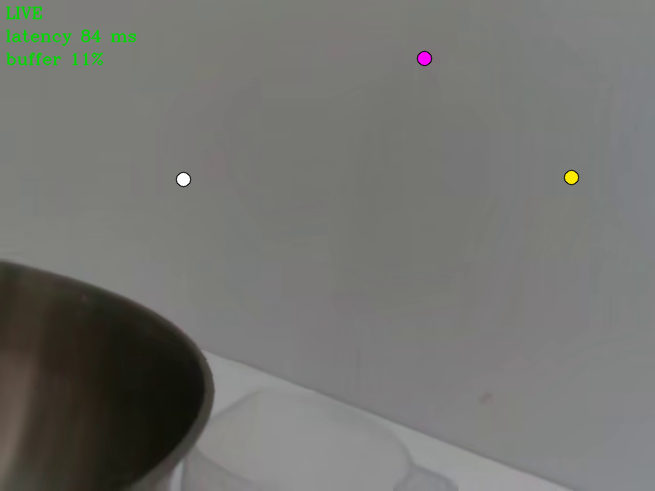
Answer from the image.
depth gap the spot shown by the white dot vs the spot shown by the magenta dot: 7.4 centimetres
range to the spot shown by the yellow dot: 34.6 centimetres
